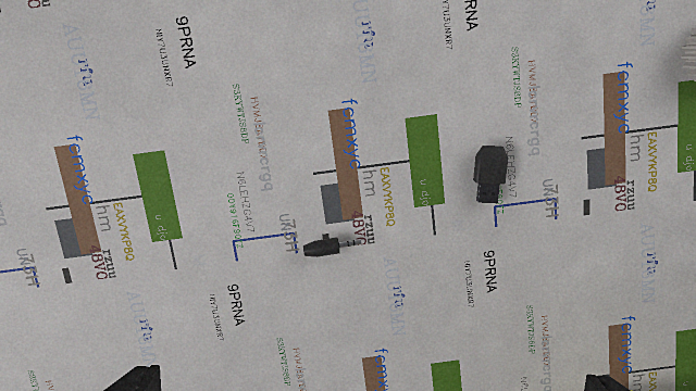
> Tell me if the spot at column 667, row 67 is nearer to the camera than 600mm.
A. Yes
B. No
A
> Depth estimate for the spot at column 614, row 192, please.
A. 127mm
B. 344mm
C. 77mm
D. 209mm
B
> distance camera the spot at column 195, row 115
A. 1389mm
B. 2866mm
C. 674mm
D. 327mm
D
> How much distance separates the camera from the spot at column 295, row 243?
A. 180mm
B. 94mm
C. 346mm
C
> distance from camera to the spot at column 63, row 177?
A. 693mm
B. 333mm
B
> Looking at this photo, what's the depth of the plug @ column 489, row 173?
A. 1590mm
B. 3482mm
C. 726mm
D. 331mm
D
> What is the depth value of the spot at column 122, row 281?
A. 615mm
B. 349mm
B
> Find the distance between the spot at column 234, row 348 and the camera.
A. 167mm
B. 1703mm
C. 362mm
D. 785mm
C
